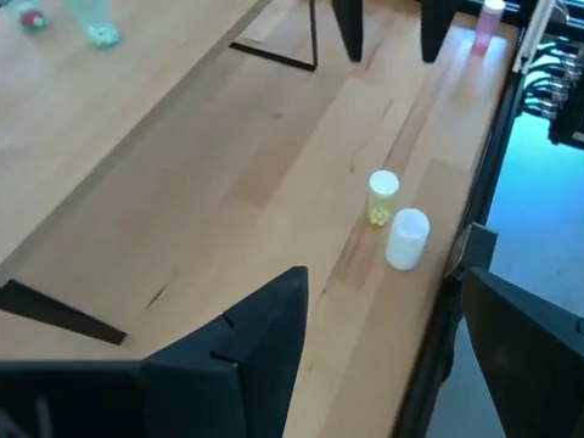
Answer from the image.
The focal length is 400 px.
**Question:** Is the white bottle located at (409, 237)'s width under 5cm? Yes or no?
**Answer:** Yes

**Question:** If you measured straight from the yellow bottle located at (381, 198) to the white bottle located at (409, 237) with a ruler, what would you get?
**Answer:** Roughly 4.9cm in a straight line.

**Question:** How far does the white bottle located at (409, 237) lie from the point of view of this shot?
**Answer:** Roughly 32.7cm.

